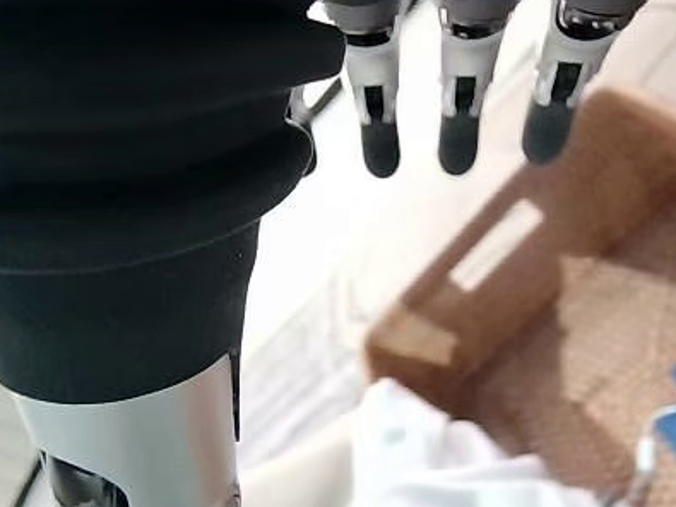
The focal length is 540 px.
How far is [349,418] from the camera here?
381 mm

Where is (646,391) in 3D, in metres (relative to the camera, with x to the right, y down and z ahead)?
(0.203, 0.090, 0.333)

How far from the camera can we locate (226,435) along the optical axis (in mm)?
76

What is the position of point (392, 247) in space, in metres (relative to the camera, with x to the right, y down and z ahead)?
(0.102, -0.010, 0.964)

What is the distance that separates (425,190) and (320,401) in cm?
42.1

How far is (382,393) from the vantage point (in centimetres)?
35.5

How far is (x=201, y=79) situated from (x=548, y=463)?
1.243ft

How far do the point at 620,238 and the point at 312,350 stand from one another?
2.159 feet

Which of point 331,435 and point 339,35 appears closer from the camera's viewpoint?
point 339,35

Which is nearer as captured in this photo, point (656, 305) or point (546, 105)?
point (546, 105)

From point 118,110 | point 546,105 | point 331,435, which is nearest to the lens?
point 118,110

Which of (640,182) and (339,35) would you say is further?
(640,182)

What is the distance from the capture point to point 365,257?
1024 millimetres

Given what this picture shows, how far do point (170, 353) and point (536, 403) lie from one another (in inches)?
15.22

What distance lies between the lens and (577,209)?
409 millimetres

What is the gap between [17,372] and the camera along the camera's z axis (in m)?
0.064

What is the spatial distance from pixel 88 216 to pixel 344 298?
95.0 centimetres

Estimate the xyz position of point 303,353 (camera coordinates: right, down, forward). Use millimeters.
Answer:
(-61, 190, 1011)

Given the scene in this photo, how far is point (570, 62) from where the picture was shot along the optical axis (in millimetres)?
137

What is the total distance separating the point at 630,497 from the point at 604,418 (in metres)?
0.056

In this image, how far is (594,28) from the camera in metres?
0.125

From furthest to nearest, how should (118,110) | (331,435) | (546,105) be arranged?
(331,435) → (546,105) → (118,110)

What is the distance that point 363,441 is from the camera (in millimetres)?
346
